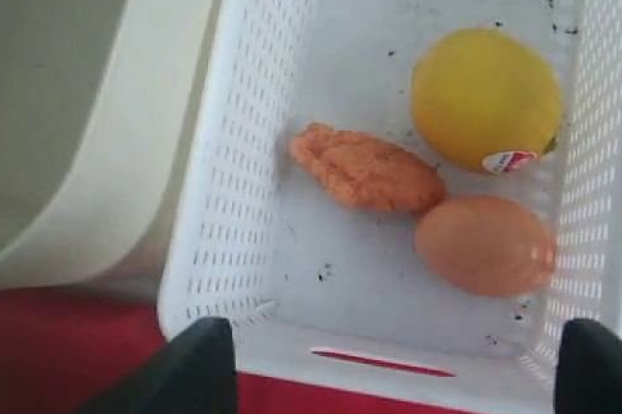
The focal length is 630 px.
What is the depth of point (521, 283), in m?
0.25
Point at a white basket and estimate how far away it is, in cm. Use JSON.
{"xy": [602, 162], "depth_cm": 22.8}
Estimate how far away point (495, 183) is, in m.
0.29
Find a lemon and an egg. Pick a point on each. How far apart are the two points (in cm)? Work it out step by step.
Lemon: pixel (486, 98), depth: about 24.6 cm
Egg: pixel (485, 244), depth: about 25.3 cm
Offset across the image: about 5.8 cm
Depth offset = 25.3 - 24.6 = 0.7 cm
Distance = sqrt(offset across the image^2 + depth offset^2) = sqrt(5.8^2 + 0.7^2) = 5.8 cm
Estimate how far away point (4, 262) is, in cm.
16.1
